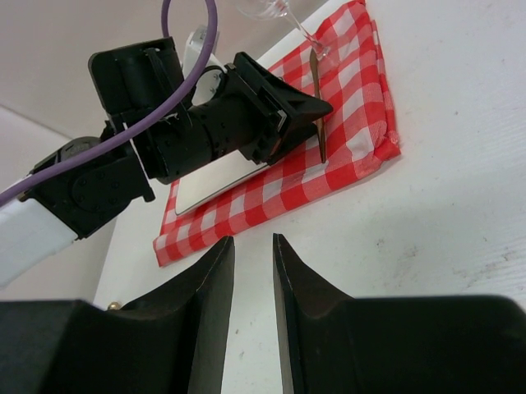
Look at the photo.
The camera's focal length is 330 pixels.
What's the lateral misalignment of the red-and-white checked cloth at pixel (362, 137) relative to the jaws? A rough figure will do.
10 cm right
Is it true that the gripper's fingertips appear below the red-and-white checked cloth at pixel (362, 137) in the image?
Yes
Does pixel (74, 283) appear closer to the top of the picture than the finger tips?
No
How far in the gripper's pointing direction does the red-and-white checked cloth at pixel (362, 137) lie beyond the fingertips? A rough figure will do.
Approx. 17 cm
